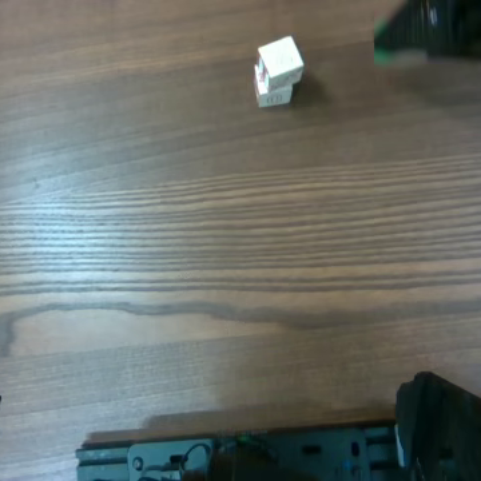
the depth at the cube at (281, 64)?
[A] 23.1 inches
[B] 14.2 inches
B
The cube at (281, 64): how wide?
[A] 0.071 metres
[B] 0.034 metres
B
